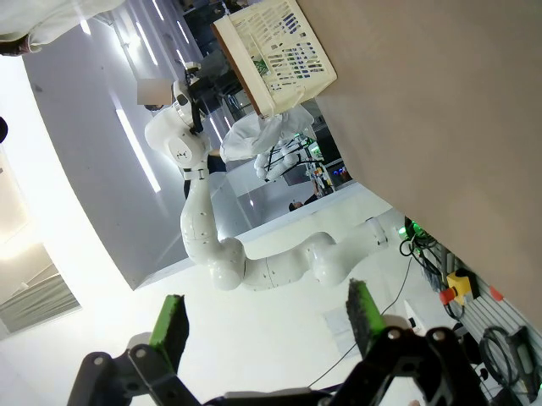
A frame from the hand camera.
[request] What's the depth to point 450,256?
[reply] 0.70m
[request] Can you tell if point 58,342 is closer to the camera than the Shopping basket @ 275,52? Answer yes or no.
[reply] No
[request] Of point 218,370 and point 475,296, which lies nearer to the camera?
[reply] Point 475,296
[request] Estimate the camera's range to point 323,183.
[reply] 3.05m
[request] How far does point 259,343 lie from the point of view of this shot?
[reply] 2.19m
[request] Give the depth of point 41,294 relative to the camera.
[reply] 2.20m
